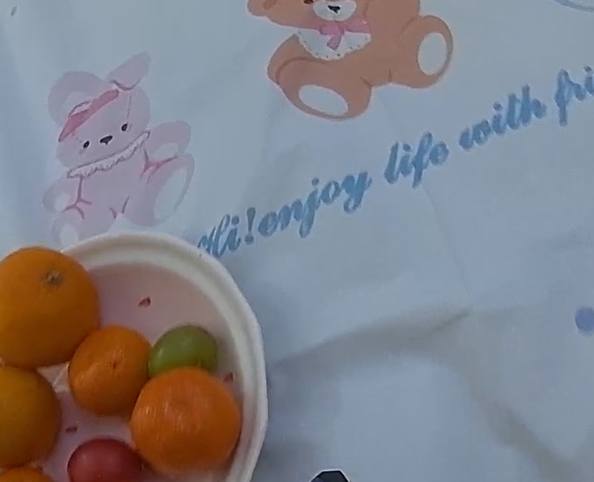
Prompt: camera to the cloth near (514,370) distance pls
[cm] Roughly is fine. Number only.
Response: 19

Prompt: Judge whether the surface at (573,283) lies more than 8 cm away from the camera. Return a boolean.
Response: true

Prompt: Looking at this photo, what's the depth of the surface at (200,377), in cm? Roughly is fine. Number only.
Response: 21

